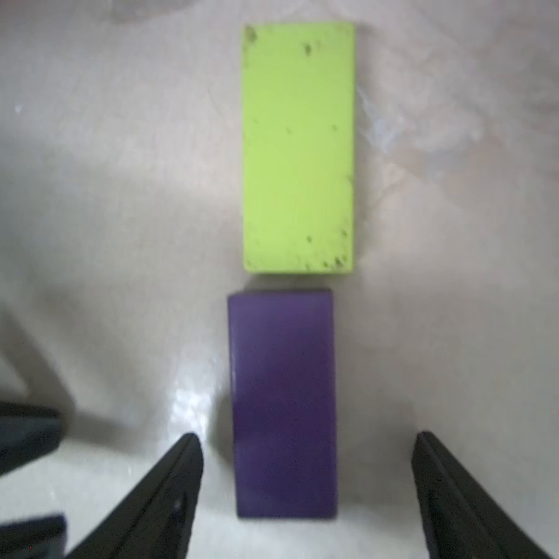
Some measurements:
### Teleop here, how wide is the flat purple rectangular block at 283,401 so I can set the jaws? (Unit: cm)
About 2.9 centimeters.

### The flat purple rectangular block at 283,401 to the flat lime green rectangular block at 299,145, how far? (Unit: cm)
About 6.5 centimeters.

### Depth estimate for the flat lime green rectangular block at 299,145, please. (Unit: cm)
About 8.3 centimeters.

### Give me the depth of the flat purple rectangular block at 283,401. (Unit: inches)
About 3.5 inches.

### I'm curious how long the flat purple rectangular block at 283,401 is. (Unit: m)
About 0.061 meters.

